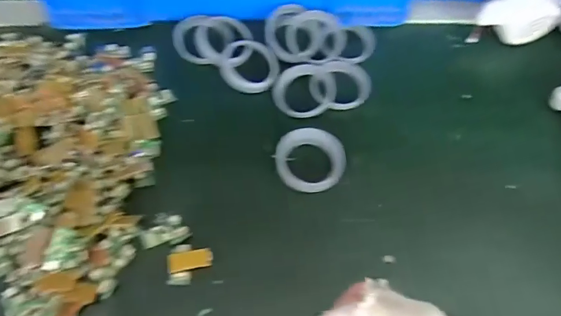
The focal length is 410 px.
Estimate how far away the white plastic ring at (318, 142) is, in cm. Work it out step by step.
Endpoints: (275, 160), (346, 160)
Physical size ≈ 6.8 cm
Size in the image = 346 - 275 = 71 px
Distance = focal length × physical size / size in the image = 410 × 6.8 / 71 = 39.3 cm
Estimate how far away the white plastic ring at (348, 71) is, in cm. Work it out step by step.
Endpoints: (320, 65), (367, 98)
Physical size ≈ 6.1 cm
Size in the image = √((367 - 320)² + (98 - 65)²) = 57 px
Distance = focal length × physical size / size in the image = 410 × 6.1 / 57 = 43.9 cm
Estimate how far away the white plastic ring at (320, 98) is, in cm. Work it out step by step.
Endpoints: (271, 90), (336, 90)
Physical size ≈ 6.7 cm
Size in the image = 336 - 271 = 65 px
Distance = focal length × physical size / size in the image = 410 × 6.7 / 65 = 42.3 cm
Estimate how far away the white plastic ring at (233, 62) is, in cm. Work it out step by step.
Endpoints: (218, 65), (279, 66)
Physical size ≈ 6.5 cm
Size in the image = √((279 - 218)² + (66 - 65)²) = 61 px
Distance = focal length × physical size / size in the image = 410 × 6.5 / 61 = 43.7 cm
